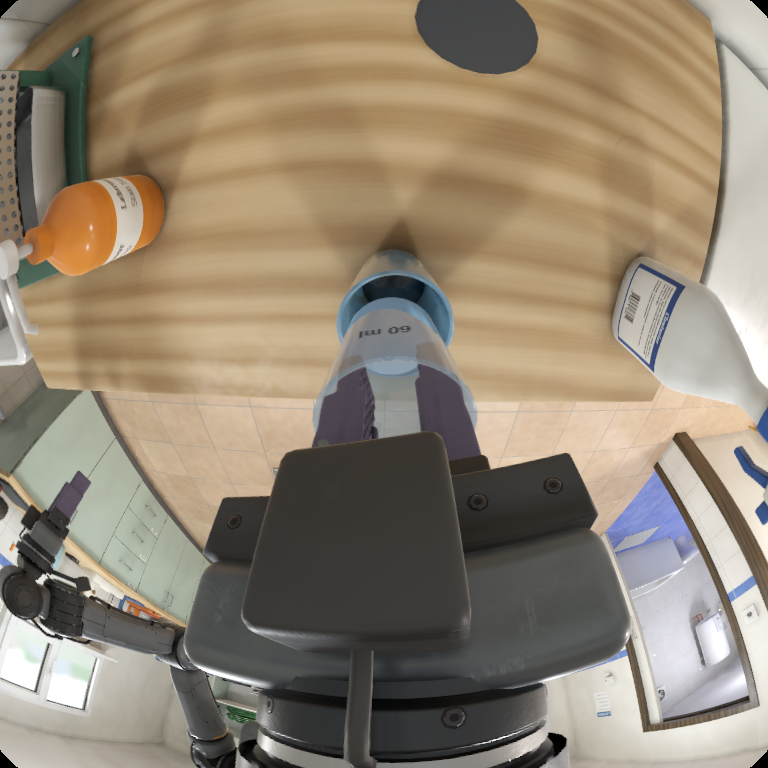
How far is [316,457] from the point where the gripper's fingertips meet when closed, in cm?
10.5

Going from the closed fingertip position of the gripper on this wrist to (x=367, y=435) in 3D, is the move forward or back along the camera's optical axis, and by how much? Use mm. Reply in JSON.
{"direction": "back", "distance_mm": 29}

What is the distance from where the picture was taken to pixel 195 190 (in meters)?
0.23

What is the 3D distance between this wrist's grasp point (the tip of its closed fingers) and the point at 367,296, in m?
0.15

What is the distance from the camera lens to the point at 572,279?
0.27 metres

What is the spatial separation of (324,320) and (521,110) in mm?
275

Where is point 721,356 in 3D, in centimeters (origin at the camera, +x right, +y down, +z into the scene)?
(26.3, -2.1, 14.8)

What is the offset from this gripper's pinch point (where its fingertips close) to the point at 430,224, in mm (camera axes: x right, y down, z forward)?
(35, -133, 94)

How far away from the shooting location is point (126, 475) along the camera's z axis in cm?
161.8

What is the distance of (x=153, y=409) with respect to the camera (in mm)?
1515

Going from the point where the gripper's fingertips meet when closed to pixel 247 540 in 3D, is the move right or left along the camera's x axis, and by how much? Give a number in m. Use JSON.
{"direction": "left", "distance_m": 0.039}

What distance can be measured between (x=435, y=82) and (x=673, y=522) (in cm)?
469.8

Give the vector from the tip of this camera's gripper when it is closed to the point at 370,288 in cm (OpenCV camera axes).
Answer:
(-1.7, -8.2, 12.7)

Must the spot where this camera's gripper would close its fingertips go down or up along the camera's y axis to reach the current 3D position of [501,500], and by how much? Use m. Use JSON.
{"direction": "down", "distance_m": 0.031}

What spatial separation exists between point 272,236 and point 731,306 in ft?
2.09

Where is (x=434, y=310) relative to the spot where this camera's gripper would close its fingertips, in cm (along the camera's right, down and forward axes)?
(3.4, -5.2, 8.5)

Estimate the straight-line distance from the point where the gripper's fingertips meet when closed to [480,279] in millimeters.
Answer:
175

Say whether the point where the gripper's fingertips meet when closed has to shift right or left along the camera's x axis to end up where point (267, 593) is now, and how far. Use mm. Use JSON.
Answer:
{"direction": "left", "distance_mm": 21}

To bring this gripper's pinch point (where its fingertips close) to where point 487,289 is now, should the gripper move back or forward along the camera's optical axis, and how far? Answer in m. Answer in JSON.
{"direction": "forward", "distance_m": 0.127}

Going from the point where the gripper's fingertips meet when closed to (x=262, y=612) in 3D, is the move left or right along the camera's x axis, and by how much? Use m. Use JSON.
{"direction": "left", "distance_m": 0.021}
